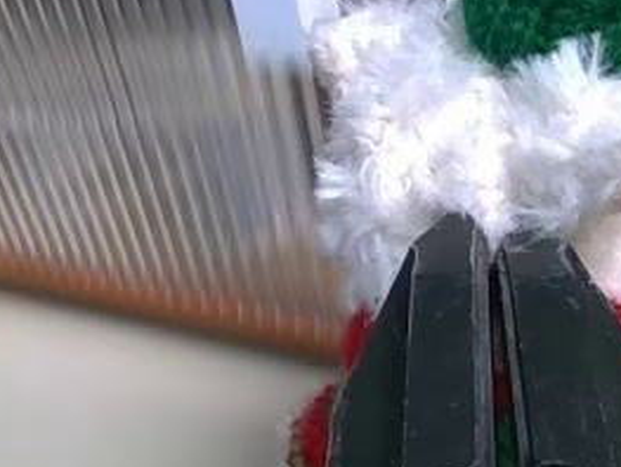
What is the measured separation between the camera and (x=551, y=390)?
0.260ft

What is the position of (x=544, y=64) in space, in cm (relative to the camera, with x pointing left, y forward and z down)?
(-3.2, 12.3, -2.3)

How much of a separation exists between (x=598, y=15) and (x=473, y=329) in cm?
5.5

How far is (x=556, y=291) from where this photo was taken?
94mm

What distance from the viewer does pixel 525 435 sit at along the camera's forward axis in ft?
0.253

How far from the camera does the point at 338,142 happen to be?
0.138 meters

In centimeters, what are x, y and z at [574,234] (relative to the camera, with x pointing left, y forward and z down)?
(-3.6, 12.6, 0.0)

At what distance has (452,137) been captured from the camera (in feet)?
0.409

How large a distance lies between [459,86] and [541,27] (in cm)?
1.4

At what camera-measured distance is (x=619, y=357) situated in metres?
0.082

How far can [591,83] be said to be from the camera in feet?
0.399

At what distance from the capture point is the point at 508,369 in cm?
8.8

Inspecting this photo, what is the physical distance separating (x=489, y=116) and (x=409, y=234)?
0.76 inches

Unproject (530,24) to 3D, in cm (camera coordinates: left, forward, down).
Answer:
(-3.0, 12.4, -2.8)

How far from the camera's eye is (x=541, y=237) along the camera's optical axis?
0.386 ft
